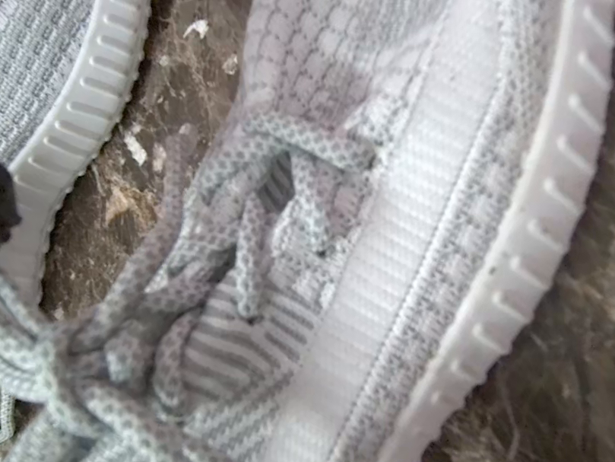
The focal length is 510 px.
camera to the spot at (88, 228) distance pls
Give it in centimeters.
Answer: About 22.6 centimeters.
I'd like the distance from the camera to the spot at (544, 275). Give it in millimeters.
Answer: Somewhere near 111 millimeters.
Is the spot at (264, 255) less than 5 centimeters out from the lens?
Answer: Nope.
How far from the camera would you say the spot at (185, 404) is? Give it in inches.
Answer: The spot at (185, 404) sits about 4.0 inches away.
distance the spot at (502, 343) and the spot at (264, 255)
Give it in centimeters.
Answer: Somewhere around 5.7 centimeters.
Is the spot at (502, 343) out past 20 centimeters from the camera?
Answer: Nope.
